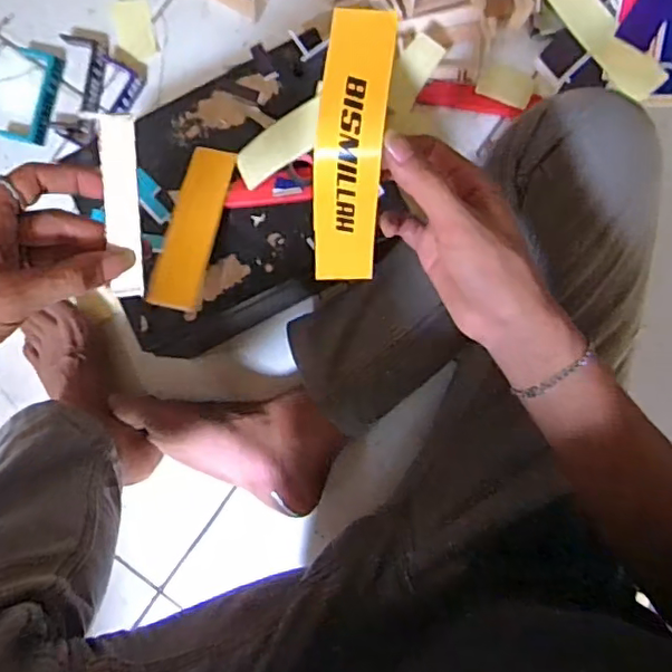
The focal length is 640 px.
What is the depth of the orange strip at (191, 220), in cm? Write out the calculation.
Edge pixels: (212, 149), (170, 309)
True span ≈ 15.0 cm
Span in the image = √((212 − 170)² + (309 − 149)²) = 165 px
Depth = focal length × true span / span in the image = 640 × 15.0 / 165 = 58.2 cm
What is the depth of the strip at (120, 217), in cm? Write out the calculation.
Edge pixels: (115, 115), (127, 297)
True span ≈ 10.7 cm
Span in the image = √((127 − 115)² + (297 − 115)²) = 182 px
Depth = focal length × true span / span in the image = 640 × 10.7 / 182 = 37.6 cm
